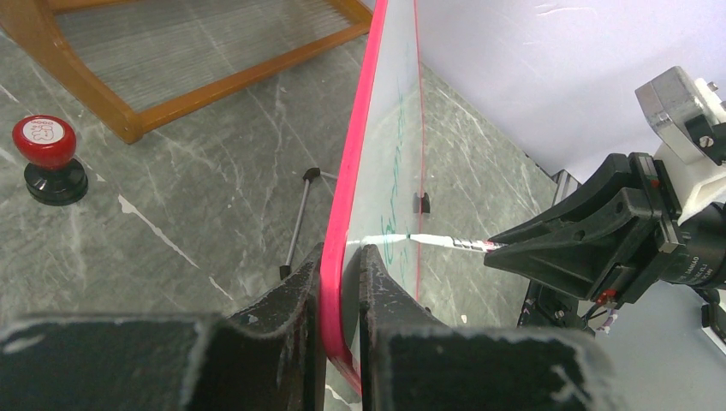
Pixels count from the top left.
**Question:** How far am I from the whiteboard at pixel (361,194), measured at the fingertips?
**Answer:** 0.03 m

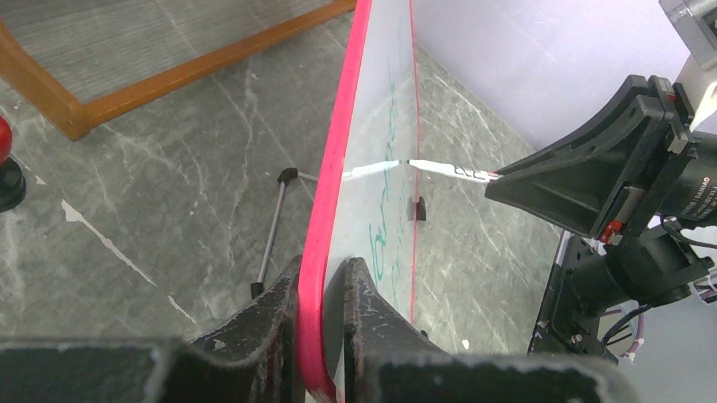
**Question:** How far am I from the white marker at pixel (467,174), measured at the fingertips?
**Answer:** 0.22 m

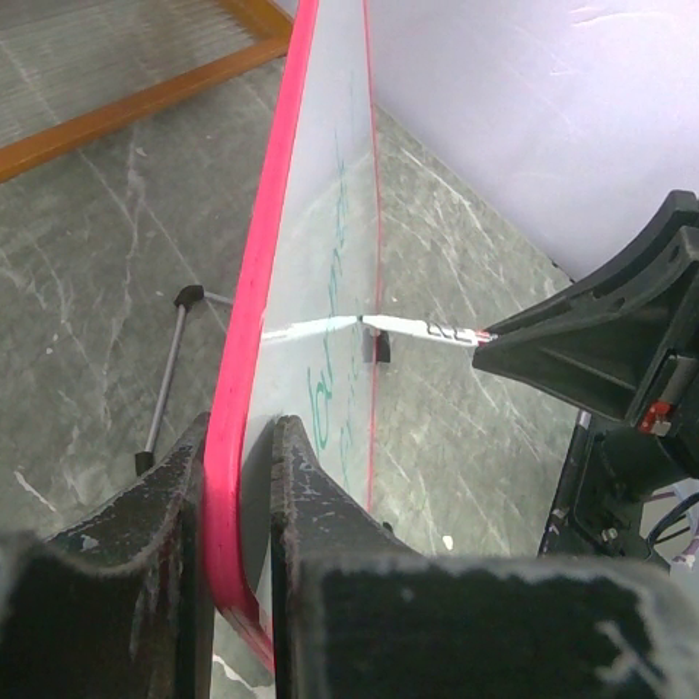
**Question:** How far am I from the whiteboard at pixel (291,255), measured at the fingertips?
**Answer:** 0.04 m

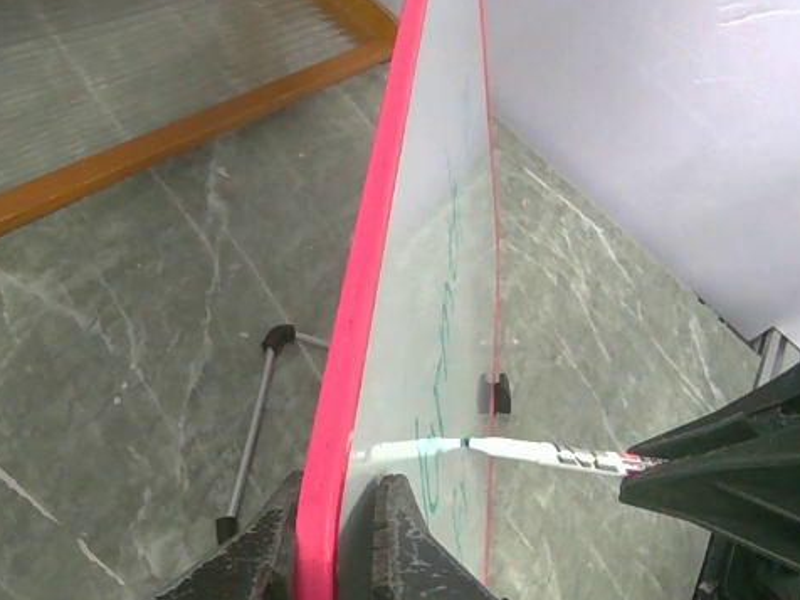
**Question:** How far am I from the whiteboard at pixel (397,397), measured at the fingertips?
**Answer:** 0.02 m

